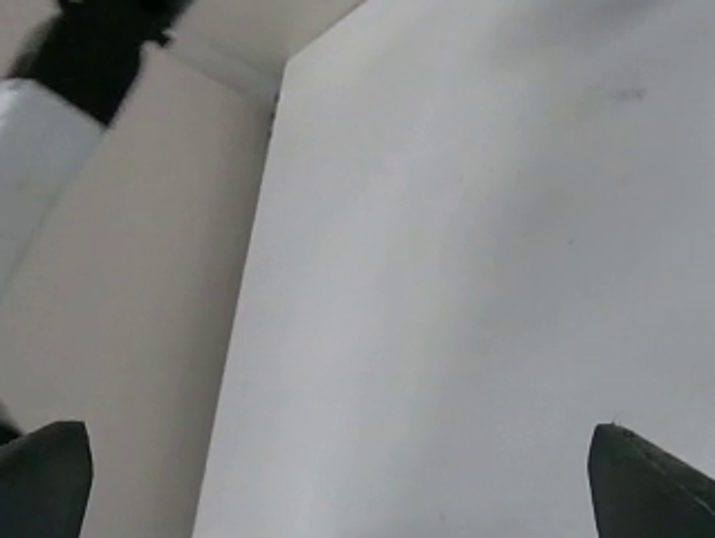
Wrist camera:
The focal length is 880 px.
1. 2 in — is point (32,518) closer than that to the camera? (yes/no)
no
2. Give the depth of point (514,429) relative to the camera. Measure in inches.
24.2 in
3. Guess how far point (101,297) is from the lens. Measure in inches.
39.9 in
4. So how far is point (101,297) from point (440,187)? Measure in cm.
44.3 cm
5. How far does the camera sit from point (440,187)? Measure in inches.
31.1 in
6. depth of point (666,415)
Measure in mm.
521 mm
